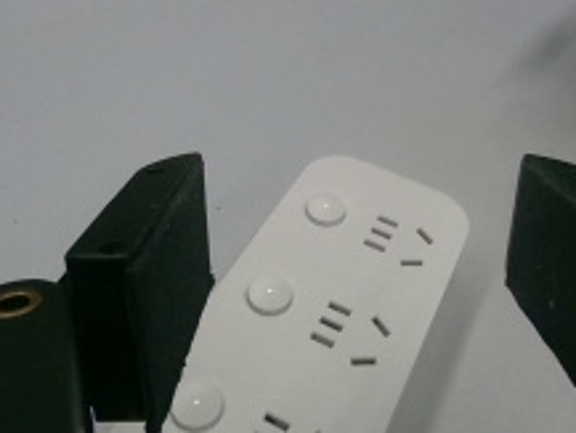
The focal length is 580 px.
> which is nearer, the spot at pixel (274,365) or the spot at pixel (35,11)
spot at pixel (274,365)
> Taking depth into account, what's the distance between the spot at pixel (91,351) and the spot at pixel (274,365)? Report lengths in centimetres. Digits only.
9.8
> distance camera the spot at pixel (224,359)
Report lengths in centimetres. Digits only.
17.1
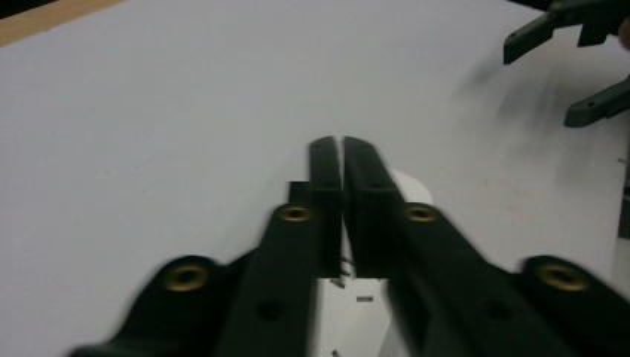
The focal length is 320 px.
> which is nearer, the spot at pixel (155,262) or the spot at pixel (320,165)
spot at pixel (320,165)
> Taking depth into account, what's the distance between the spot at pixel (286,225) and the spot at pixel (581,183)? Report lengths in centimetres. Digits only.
26.5
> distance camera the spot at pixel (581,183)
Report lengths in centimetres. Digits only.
23.7
